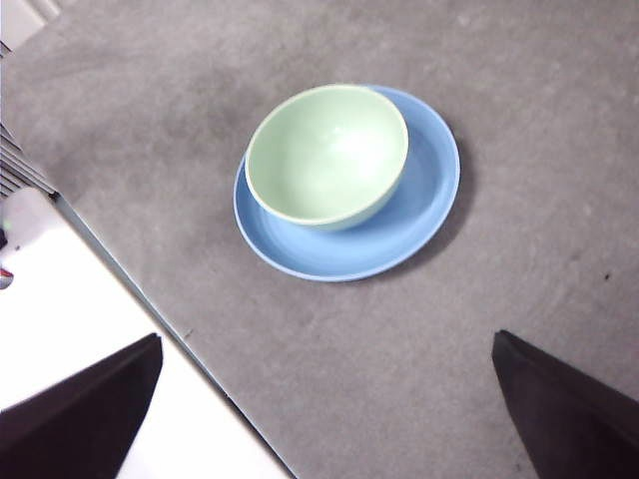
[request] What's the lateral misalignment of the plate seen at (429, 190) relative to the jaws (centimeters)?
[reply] right 8.6
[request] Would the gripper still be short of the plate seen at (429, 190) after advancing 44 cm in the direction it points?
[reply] Nope.
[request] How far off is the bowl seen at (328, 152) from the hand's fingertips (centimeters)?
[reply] 31.2
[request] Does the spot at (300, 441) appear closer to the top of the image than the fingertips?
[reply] Nope.
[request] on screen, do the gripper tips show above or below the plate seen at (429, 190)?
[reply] Below.
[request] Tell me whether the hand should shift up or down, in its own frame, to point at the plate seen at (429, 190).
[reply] down
